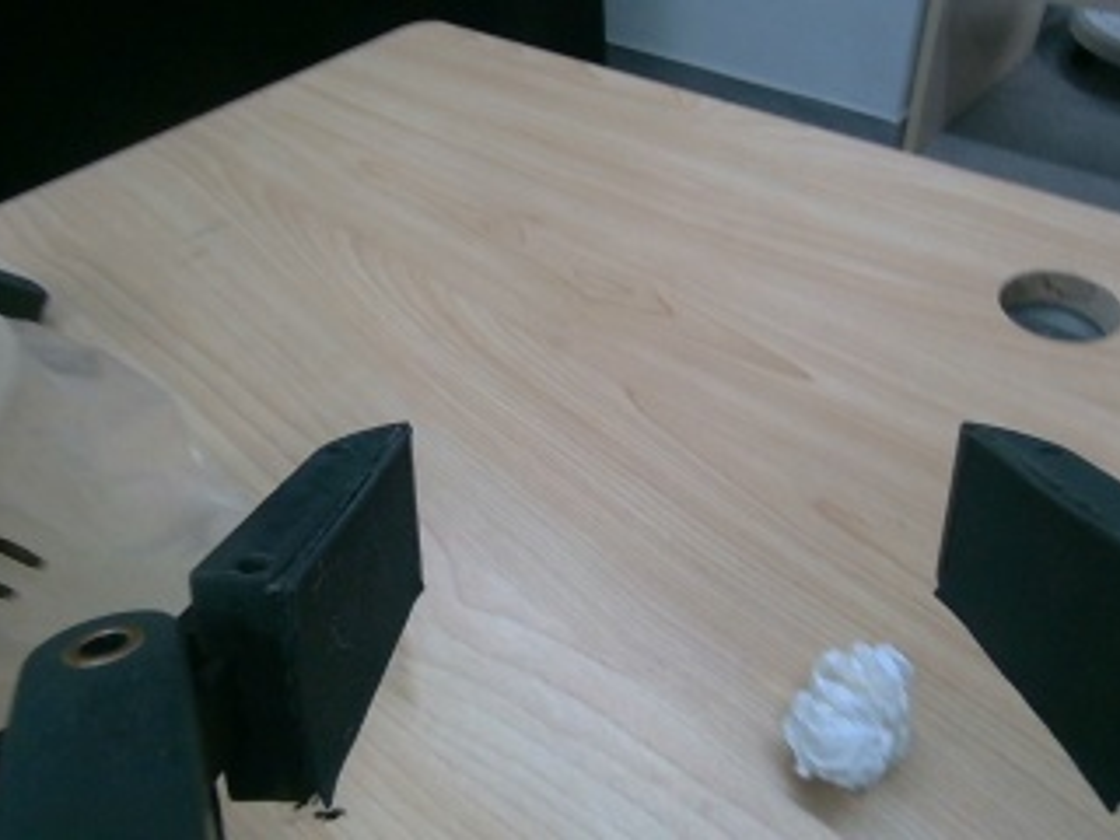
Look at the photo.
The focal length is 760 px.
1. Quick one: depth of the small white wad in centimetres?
19.3
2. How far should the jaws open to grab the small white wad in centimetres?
3.2
